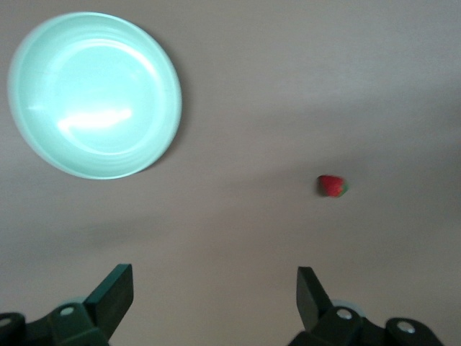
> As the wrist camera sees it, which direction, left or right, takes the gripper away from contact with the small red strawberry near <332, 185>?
Left.
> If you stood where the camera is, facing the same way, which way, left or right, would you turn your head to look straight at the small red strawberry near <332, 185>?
Right.
